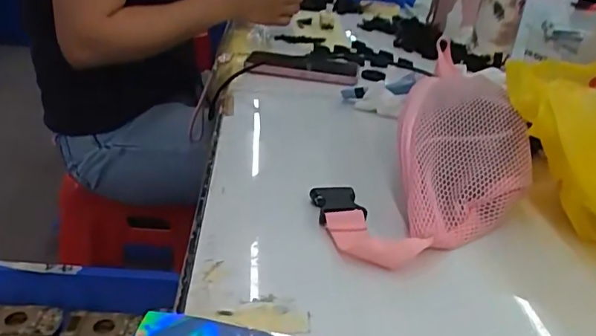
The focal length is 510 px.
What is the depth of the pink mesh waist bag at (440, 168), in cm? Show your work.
Edge pixels: (502, 84), (355, 257)
True span ≈ 19.2 cm
Span in the image = sqrt((502 - 355)^2 + (257 - 84)^2) = 227 px
Depth = focal length * true span / span in the image = 510 * 19.2 / 227 = 43.1 cm
